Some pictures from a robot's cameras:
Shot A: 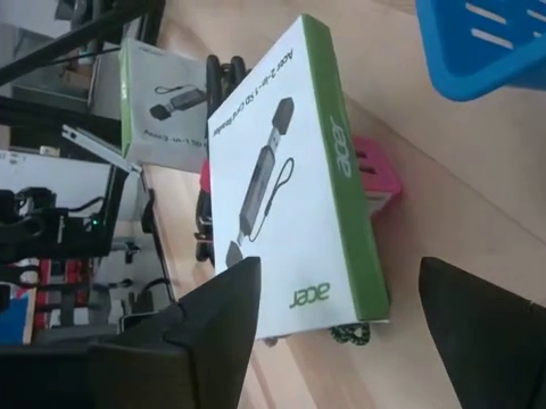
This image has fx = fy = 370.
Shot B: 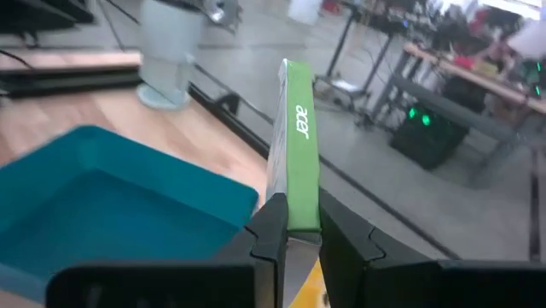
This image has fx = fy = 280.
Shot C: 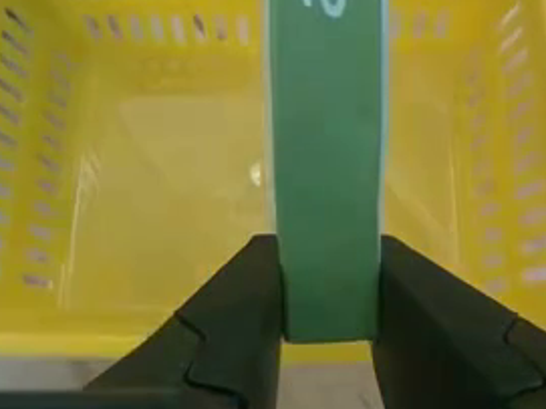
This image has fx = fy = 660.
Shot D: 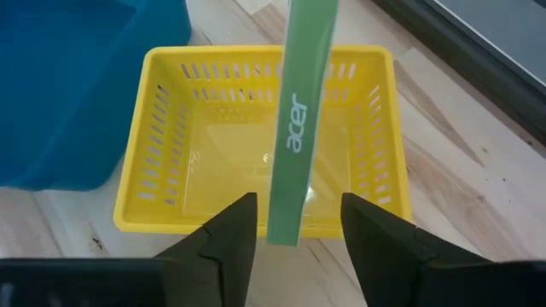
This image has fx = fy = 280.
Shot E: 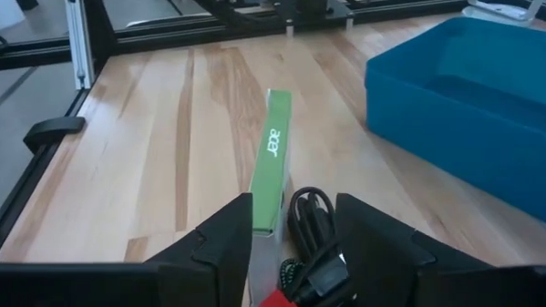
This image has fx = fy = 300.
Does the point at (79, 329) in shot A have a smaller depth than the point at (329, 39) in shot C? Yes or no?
No.

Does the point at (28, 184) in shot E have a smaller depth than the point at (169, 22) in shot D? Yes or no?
No.

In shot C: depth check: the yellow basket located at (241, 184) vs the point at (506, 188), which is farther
The yellow basket located at (241, 184).

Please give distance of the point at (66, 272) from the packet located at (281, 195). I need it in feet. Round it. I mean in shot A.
13 ft.

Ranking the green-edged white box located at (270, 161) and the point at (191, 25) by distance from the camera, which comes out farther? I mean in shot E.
The point at (191, 25).

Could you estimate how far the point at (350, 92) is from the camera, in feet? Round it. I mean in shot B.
10 ft.

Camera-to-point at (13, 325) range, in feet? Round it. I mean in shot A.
9 ft.

